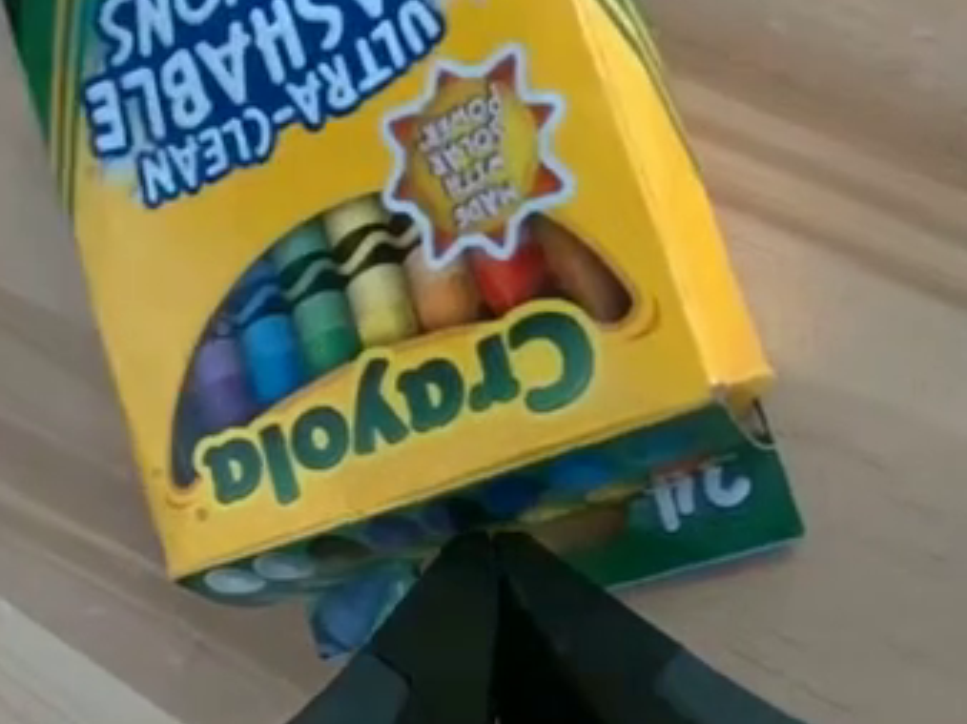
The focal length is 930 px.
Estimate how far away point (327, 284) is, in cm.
10.1
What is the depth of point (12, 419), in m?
0.162
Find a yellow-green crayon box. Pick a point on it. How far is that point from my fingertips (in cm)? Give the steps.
Where the fingertips would meet: at (504, 567), depth: about 10.9 cm
Yellow-green crayon box: at (410, 270), depth: about 9.7 cm
Forward = object depth - fingertip depth = 9.7 - 10.9 = -1.2 cm
Right of the fingertips: about -1.1 cm
Down from the fingertips: about -3.3 cm
Distance = sqrt(forward^2 + right^2 + down^2) = sqrt((-1.2)^2 + (-1.1)^2 + (-3.3)^2) = 3.7 cm
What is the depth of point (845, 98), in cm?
10.5
